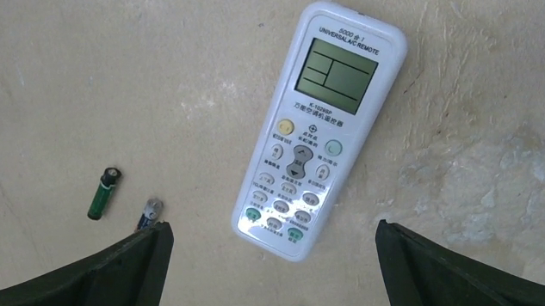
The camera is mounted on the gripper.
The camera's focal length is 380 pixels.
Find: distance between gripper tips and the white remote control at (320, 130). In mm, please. 56 mm
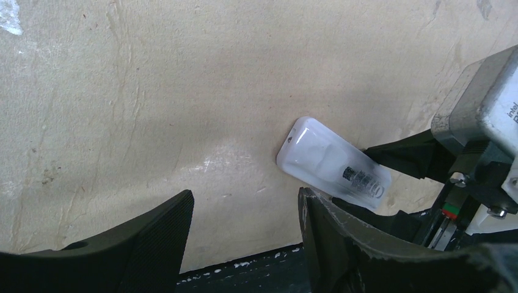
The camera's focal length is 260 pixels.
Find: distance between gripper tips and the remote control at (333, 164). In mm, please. 98 mm
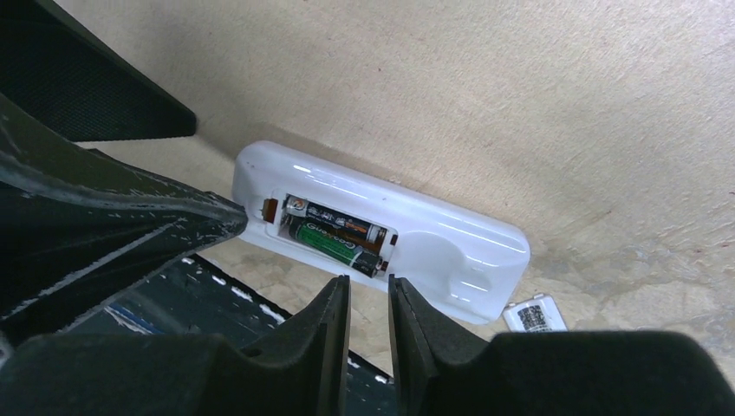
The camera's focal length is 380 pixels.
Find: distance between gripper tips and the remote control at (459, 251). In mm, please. 39 mm
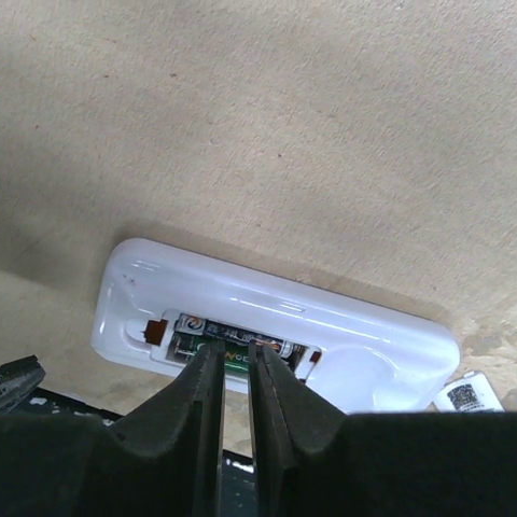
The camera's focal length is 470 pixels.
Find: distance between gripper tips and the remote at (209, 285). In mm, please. 21 mm
